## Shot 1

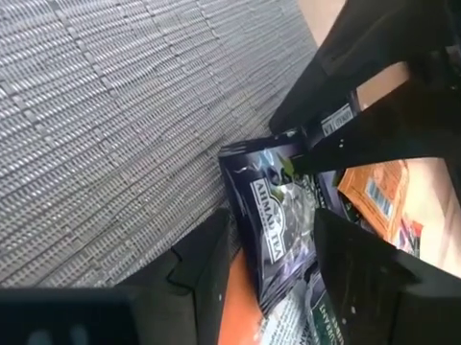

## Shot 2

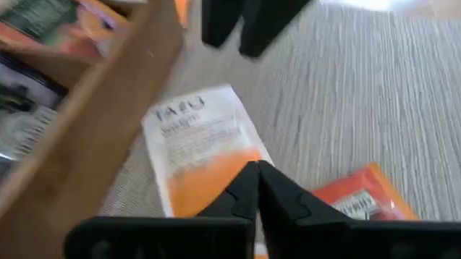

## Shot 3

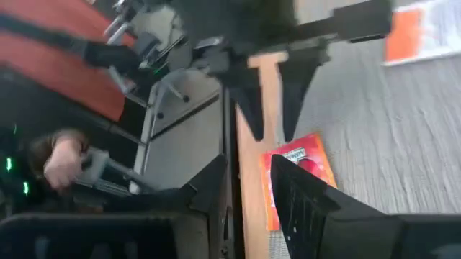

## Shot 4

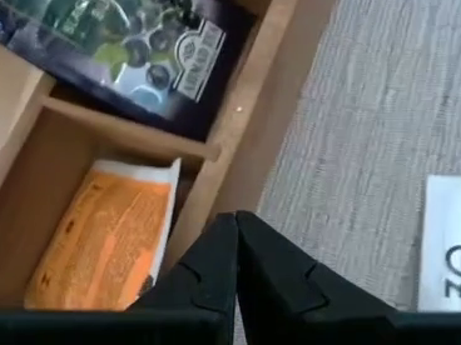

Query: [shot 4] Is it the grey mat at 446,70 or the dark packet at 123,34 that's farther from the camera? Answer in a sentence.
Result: Looking at the grey mat at 446,70 and the dark packet at 123,34, the one further back is the grey mat.
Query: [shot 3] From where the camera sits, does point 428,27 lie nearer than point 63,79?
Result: Yes.
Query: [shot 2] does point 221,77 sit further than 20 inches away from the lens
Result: No.
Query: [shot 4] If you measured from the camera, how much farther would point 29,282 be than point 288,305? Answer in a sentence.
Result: The depth of point 29,282 exceeds that of point 288,305 by 3.0 inches.
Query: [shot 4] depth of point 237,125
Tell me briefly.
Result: Measured from the camera, point 237,125 is 4.5 inches away.
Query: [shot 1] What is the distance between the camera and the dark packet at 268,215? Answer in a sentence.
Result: From where the picture was taken, the dark packet at 268,215 is about 4.9 inches away.
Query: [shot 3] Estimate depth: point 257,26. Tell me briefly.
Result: Point 257,26 is at a depth of 6.3 inches.
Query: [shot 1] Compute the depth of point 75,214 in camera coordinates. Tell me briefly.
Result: The camera sees point 75,214 at a depth of 3.3 inches.
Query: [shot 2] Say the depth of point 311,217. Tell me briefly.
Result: The camera sees point 311,217 at a depth of 2.3 inches.
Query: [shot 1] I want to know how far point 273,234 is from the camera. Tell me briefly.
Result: In camera coordinates, point 273,234 has a depth of 4.8 inches.
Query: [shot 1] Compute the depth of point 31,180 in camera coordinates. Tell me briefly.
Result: The camera's distance to point 31,180 comes out to 3.0 inches.
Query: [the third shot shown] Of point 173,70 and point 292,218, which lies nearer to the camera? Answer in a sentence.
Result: Comparing point 173,70 and point 292,218, the smaller distance from the camera belongs to point 292,218.
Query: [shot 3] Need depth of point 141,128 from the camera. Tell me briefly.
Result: Along the camera's viewing axis, point 141,128 is 88.5 inches out.
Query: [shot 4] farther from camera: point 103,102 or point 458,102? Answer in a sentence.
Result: Looking at point 103,102 and point 458,102, the one further back is point 458,102.
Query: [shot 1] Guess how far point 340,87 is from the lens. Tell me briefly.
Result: The scene depth at point 340,87 is 5.0 inches.
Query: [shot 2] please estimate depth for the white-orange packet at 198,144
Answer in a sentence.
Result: Along the camera's viewing axis, the white-orange packet at 198,144 is 5.7 inches out.
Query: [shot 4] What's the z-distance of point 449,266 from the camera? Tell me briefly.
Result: The camera's distance to point 449,266 comes out to 5.4 inches.
